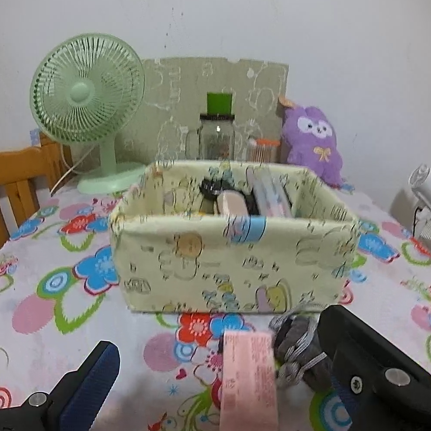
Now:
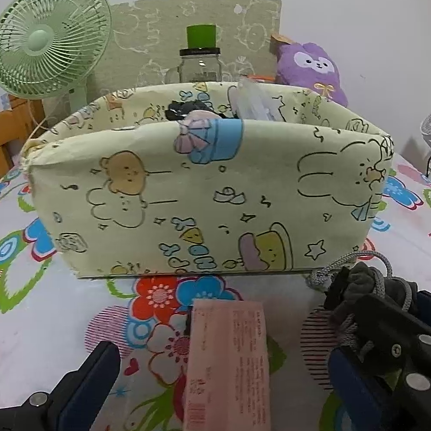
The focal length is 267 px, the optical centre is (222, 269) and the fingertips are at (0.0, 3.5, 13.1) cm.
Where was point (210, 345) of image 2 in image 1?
[237, 359]
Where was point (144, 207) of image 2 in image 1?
[197, 267]
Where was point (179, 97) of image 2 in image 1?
[208, 173]
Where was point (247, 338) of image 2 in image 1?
[261, 355]
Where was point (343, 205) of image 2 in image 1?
[325, 268]
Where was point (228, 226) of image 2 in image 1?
[250, 281]
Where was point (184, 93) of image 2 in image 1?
[212, 170]
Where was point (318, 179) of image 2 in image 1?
[309, 252]
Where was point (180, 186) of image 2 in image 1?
[222, 255]
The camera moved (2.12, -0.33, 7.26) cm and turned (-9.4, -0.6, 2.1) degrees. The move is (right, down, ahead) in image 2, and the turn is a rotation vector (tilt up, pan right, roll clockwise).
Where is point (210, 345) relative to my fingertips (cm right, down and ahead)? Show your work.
In image 1: (237, 359)
Lens distortion: too large to triangulate
Estimated depth ≈ 12.7 cm
Right of the camera = (x - centre x) × depth / focal length = (210 - 222) × 12.7 / 267 = -0.6 cm
Down from the camera = (y - centre y) × depth / focal length = (345 - 269) × 12.7 / 267 = 3.6 cm
Offset = (right, down, depth) - fingertips = (-0.6, 3.6, 12.7) - (0.0, 3.5, 13.1) = (-0.6, 0.1, -0.4) cm
Between the fingers? yes
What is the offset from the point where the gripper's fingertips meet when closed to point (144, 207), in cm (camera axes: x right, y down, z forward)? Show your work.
In image 1: (197, 267)
Lens distortion: small
Corrected for the turn = (197, 267) rotated by (9.4, 0.6, -2.1) degrees = (199, 224)
Shift in x = 199 - 144 = 55 px
Pixels from centre = 199 - 222 = -23 px
Depth = (focal length × move right - pixels from centre × move ahead) / shift = (267 × 2.12 - (-23) × 7.26) / 55 = (566.04 - (-166.98)) / 55 = 733.02 / 55 = 13.3 cm
Right of the camera ≈ -4.1 cm
Down from the camera ≈ -3.3 cm
Offset = (right, down, depth) - fingertips = (-4.1, -3.3, 13.3) - (0.0, 3.5, 13.1) = (-4.1, -6.8, 0.2) cm
Between the fingers? no
